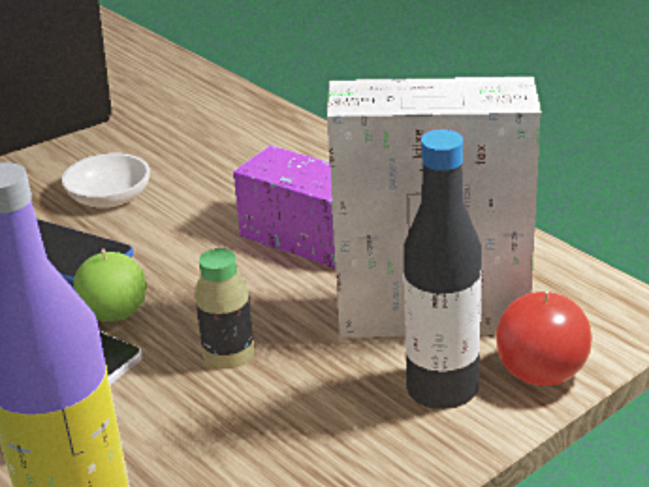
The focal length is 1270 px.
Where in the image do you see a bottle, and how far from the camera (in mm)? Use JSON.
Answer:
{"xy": [443, 282], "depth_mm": 950}

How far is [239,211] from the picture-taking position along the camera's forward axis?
1.23 m

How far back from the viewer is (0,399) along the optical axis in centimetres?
81.3

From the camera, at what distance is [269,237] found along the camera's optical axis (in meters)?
1.23

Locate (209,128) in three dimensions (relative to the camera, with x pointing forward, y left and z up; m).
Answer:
(1.442, 0.128, 0.128)

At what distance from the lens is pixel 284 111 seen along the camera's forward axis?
4.818 ft

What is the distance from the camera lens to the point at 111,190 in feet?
4.36

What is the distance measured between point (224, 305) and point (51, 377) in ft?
0.86

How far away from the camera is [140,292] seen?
1.13m

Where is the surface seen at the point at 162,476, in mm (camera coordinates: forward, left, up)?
(973, 123, -178)

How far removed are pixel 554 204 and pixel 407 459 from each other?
1744 mm

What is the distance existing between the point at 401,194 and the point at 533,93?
133 millimetres

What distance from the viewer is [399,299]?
1080 millimetres

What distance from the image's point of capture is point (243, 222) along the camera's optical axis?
4.062 ft
